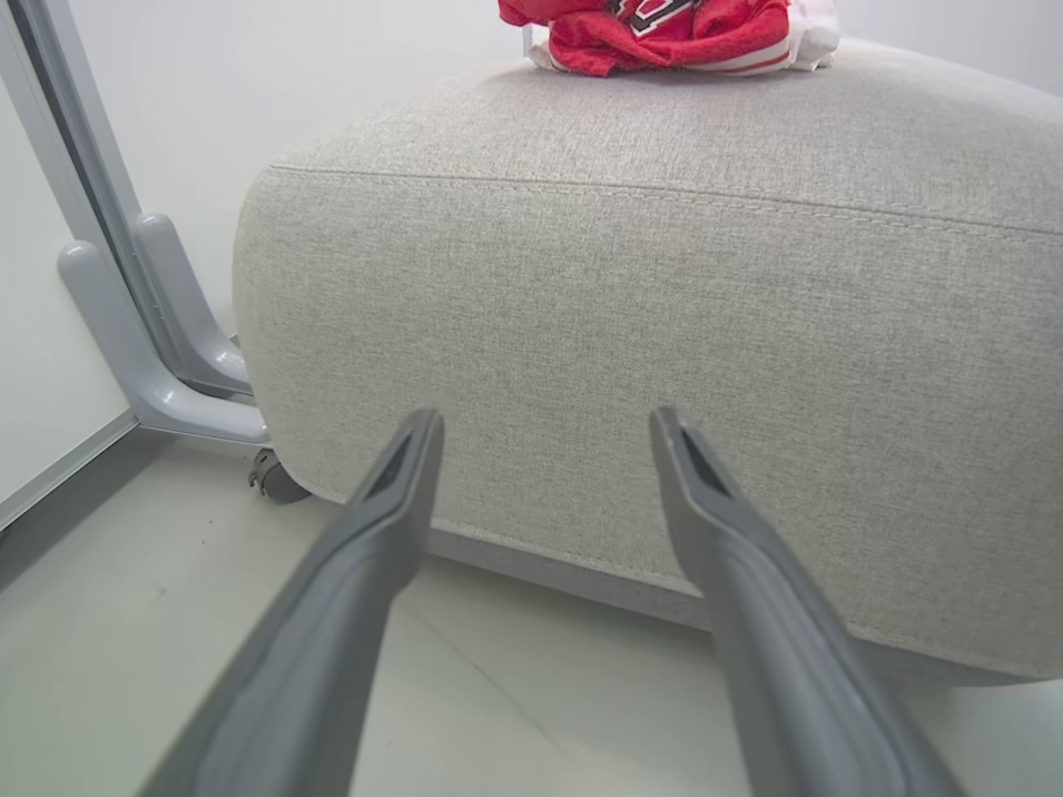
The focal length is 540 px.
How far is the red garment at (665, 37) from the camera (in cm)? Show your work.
Actual size ≈ 13.6 cm
Edge pixels: (549, 37), (787, 37)
Size in pixels = 787 - 549 = 238 px
Distance from the camera = focal length × actual size / size in pixels = 540 × 13.6 / 238 = 30.9 cm
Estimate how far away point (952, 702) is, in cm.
36.5
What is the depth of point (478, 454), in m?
0.304
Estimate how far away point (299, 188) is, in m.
0.288
